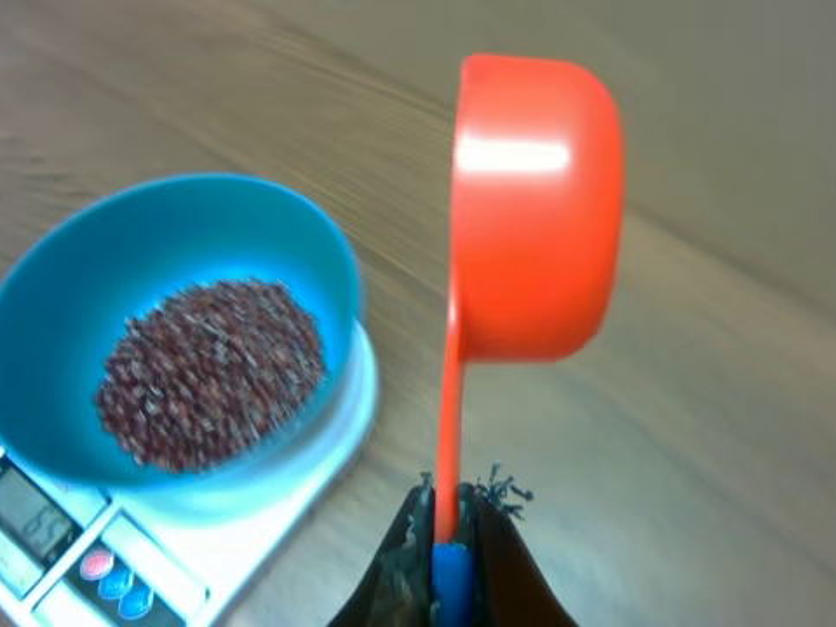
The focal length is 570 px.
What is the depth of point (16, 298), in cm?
26.3
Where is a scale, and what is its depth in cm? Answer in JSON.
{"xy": [86, 558], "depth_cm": 27.5}
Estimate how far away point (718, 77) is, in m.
0.337
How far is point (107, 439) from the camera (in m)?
0.278
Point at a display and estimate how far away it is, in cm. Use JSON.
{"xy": [13, 498], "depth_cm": 28.8}
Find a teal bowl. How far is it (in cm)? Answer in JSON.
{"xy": [190, 229], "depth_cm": 31.3}
